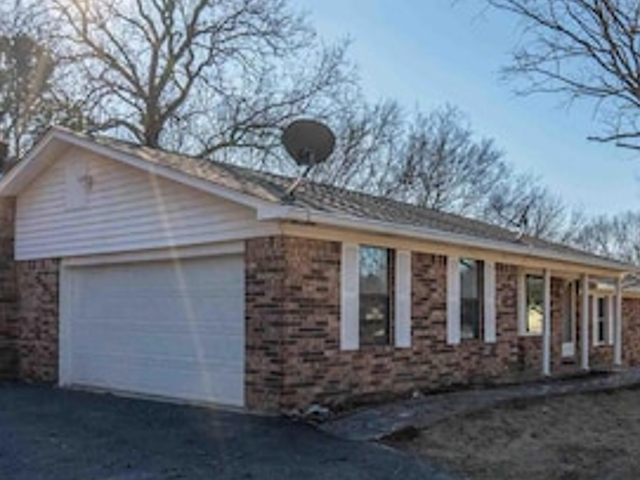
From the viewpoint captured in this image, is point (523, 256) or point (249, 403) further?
point (523, 256)

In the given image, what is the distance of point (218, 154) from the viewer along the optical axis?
25.0m

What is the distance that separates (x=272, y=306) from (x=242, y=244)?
1045 mm

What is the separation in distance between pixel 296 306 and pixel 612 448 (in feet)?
13.9

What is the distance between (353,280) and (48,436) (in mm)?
4204

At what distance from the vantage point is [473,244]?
38.8ft

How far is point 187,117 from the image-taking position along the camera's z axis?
82.7 feet

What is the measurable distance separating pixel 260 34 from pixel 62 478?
779 inches

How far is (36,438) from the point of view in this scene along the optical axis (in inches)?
324

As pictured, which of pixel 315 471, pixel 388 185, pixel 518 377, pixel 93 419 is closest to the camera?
pixel 315 471

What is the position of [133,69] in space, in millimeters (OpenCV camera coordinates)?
(-5873, -5322, 24907)

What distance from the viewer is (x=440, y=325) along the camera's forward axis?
11521 millimetres

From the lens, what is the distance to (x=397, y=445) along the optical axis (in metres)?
7.98

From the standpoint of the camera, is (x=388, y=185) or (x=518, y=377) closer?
(x=518, y=377)

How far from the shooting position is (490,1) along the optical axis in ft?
50.9

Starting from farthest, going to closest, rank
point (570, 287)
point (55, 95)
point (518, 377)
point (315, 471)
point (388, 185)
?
1. point (388, 185)
2. point (55, 95)
3. point (570, 287)
4. point (518, 377)
5. point (315, 471)

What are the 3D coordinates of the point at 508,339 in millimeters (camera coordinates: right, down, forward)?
(3435, 1812, 13123)

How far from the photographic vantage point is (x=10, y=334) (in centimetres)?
1363

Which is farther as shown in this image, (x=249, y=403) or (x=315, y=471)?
(x=249, y=403)

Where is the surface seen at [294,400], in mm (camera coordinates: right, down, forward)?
(-312, 2028, 9202)

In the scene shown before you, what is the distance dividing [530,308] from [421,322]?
3773mm

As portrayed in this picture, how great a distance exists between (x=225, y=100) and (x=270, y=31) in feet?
8.43

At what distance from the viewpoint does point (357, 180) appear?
30919 millimetres
